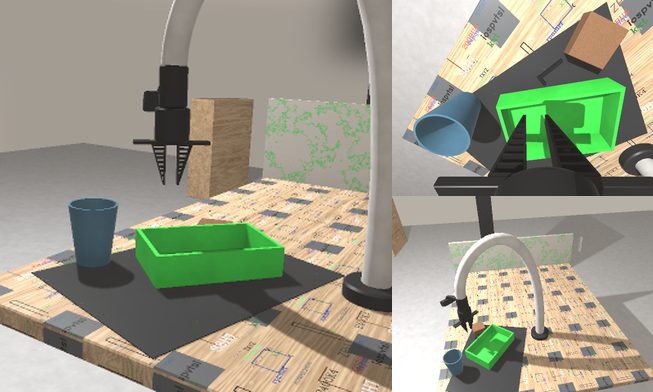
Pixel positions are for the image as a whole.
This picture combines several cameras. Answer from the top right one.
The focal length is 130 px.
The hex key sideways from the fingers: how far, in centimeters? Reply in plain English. Close to 2.9 cm right.
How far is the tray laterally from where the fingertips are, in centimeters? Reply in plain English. Just about 8.4 cm right.
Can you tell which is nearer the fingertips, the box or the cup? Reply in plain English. The box is nearer.
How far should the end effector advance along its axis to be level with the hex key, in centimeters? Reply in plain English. Roughly 10.9 cm.
